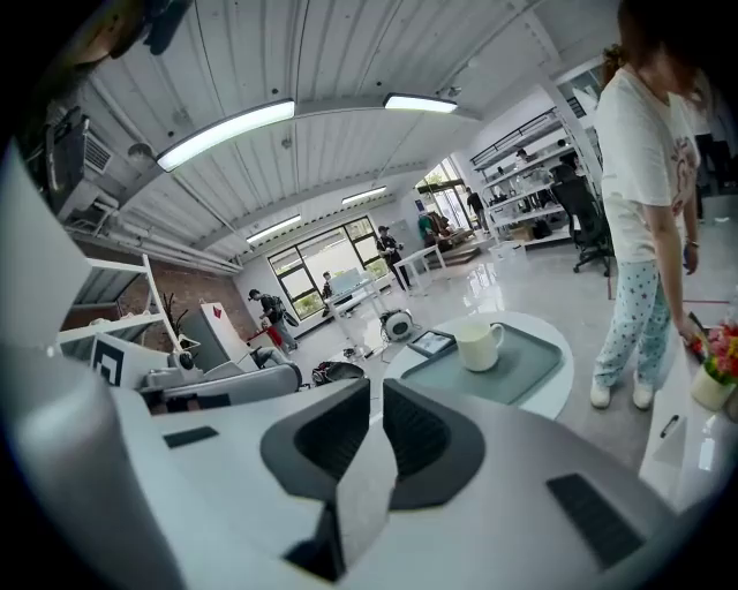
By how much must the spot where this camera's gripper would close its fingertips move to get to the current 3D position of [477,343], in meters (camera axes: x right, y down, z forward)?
(0.224, 0.050, 0.219)

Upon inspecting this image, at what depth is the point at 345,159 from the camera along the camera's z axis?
2642mm

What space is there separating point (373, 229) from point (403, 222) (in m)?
0.980

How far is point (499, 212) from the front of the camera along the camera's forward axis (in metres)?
2.740

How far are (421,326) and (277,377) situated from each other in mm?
2239

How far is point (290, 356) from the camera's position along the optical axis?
11.432 feet

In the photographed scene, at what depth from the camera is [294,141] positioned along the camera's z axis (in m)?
1.713

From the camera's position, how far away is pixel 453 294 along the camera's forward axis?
269.5cm

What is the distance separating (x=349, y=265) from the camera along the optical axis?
4899mm

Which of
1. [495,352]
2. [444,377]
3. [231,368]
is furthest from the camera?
[231,368]

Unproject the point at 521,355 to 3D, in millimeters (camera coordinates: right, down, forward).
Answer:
(339, 140, 318)

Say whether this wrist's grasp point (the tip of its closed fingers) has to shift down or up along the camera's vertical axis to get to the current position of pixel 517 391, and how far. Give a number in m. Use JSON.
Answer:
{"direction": "down", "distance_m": 0.129}

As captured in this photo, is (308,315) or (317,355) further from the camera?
(308,315)

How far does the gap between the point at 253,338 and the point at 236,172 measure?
10.358ft

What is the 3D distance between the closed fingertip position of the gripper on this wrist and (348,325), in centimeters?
366.9

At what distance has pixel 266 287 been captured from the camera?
4.431 m

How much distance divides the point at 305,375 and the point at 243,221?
2.910m

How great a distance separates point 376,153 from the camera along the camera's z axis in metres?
2.832

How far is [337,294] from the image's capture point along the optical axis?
244.2cm

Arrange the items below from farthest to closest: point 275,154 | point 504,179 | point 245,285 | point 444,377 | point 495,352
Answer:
point 245,285, point 504,179, point 275,154, point 444,377, point 495,352

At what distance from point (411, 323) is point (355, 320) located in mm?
2017

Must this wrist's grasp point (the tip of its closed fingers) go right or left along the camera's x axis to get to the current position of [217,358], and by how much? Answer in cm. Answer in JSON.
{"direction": "left", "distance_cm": 187.2}

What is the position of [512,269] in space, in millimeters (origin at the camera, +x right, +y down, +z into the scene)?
(2177, -399, 2308)

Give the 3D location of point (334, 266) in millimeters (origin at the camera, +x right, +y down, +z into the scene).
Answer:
(-1081, -778, 4800)

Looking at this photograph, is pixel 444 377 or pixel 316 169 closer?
pixel 444 377

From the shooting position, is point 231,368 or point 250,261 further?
point 250,261

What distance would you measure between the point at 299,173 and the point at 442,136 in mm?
3076
